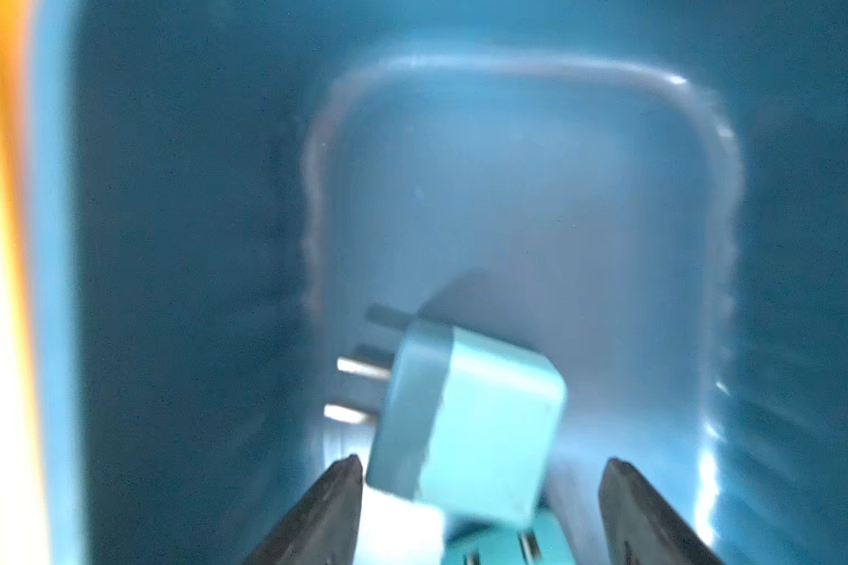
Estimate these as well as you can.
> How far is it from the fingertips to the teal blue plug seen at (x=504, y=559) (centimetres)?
Approximately 3.5 cm
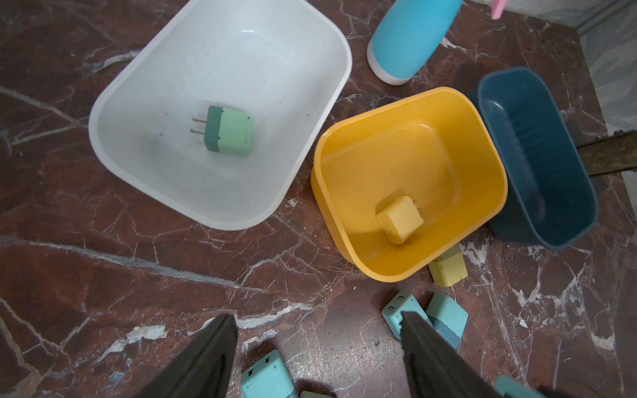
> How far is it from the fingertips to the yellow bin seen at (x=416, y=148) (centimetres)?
Approximately 30.6 cm
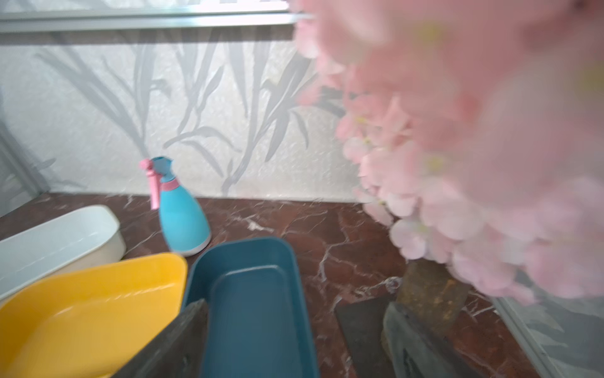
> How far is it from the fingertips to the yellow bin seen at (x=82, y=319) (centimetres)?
Approximately 42.8 cm
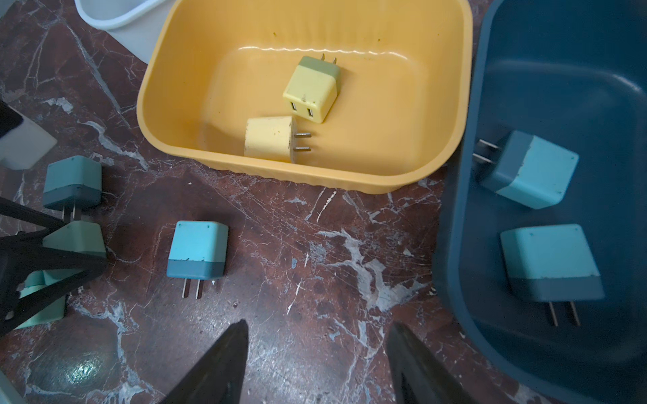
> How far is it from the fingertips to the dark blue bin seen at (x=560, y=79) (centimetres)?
Approximately 28.1 cm
